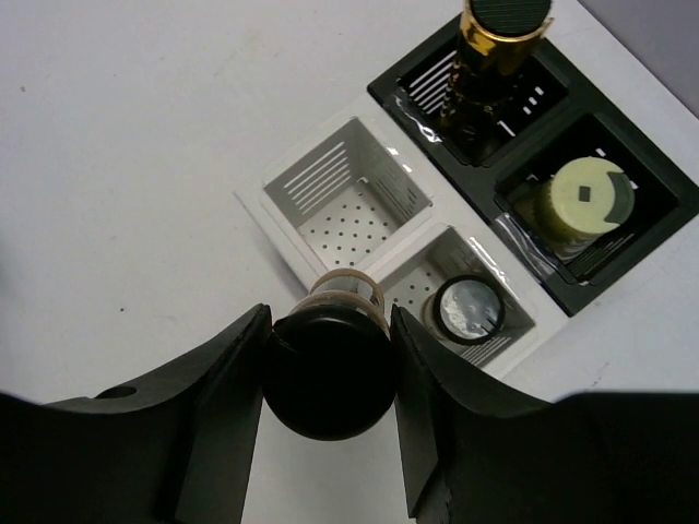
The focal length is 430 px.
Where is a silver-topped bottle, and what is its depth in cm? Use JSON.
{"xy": [470, 309], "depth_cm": 24.9}
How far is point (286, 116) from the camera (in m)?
0.41
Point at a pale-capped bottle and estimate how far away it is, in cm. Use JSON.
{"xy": [584, 197], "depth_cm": 24.6}
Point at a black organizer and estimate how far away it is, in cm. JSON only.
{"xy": [666, 191], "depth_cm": 24.5}
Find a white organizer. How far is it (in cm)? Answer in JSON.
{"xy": [286, 174], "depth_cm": 27.2}
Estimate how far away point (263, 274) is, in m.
0.39
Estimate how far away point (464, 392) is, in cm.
7.8
